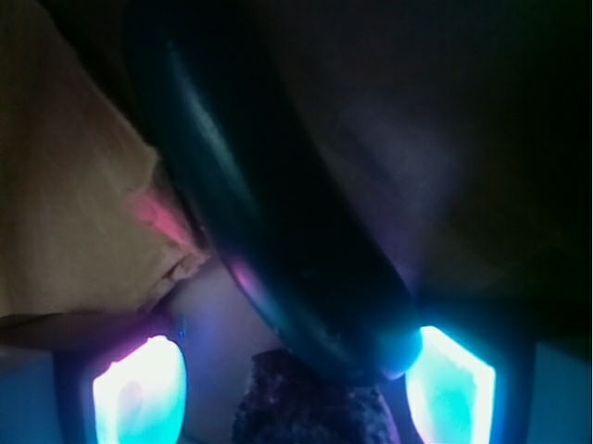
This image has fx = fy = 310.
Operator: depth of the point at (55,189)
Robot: 6.0 cm
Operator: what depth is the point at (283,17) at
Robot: 5.0 cm
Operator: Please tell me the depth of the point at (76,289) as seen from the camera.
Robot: 6.1 cm
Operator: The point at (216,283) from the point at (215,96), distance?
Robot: 3.8 cm
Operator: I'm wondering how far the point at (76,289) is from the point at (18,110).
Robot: 4.1 cm
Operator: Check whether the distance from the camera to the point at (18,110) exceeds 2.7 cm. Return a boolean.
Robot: True
